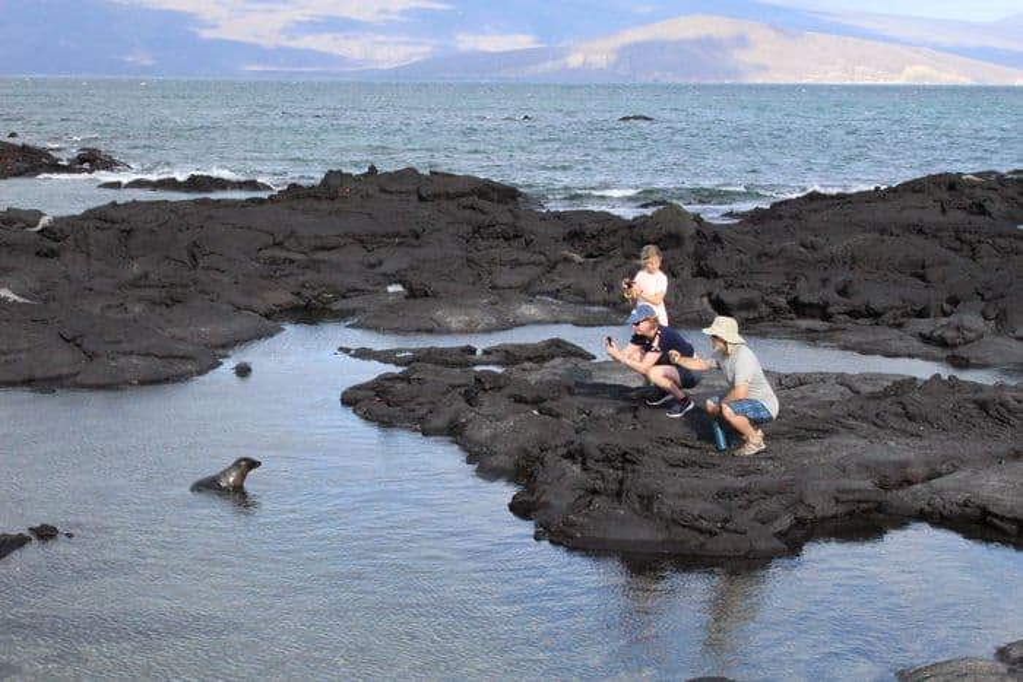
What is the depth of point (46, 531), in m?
12.12
